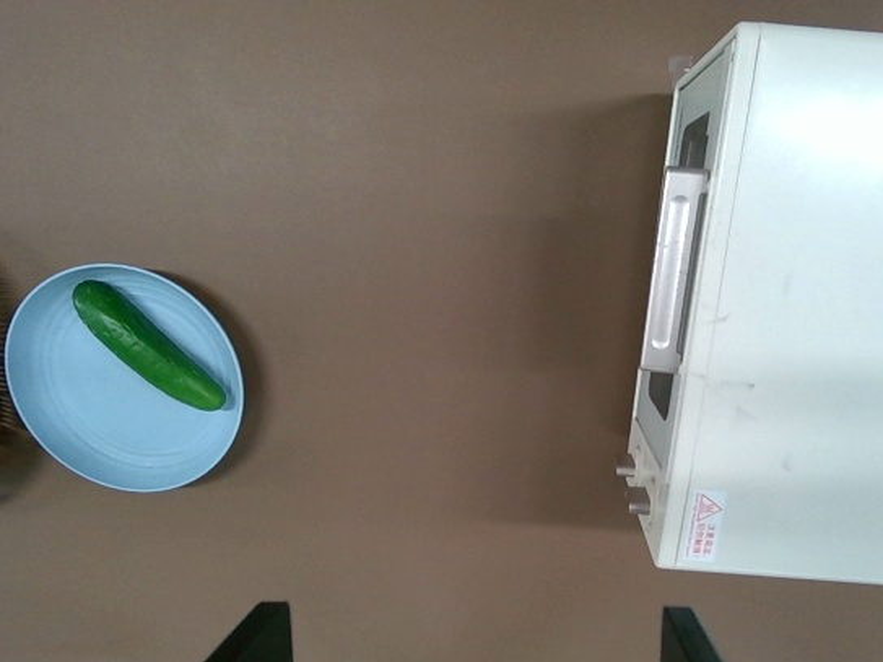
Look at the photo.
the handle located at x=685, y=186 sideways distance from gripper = right by 0.11 m
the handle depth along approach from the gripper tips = 0.26 m
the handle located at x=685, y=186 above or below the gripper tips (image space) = above
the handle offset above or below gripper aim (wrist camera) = up by 0.15 m
